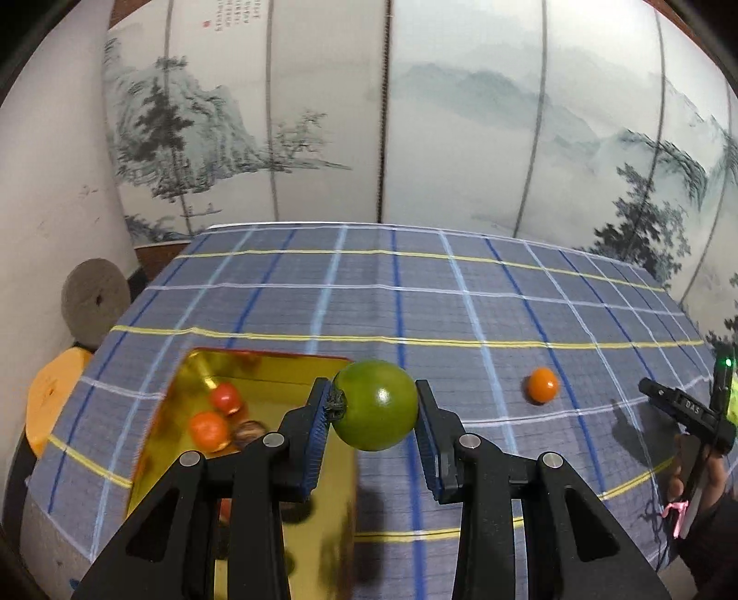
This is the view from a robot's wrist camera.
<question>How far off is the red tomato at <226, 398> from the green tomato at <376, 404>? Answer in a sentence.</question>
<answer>The distance of the green tomato at <376, 404> from the red tomato at <226, 398> is about 206 millimeters.</answer>
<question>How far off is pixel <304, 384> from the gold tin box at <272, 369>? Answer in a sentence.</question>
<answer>The distance of the gold tin box at <272, 369> from pixel <304, 384> is about 36 millimeters.</answer>
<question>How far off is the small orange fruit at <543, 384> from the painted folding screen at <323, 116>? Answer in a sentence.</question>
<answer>The distance of the painted folding screen at <323, 116> from the small orange fruit at <543, 384> is about 981 millimeters.</answer>
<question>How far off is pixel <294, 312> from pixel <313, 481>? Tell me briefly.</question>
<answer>The distance of pixel <313, 481> from pixel <294, 312> is about 323 millimeters.</answer>
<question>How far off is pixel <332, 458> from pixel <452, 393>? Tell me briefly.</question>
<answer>The distance of pixel <452, 393> from pixel <332, 458> is about 140 millimeters.</answer>
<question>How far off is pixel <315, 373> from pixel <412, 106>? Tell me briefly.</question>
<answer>The distance of pixel <412, 106> from pixel <315, 373> is about 811 millimeters.</answer>
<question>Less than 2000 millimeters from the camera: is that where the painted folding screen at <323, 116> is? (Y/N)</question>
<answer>Y</answer>
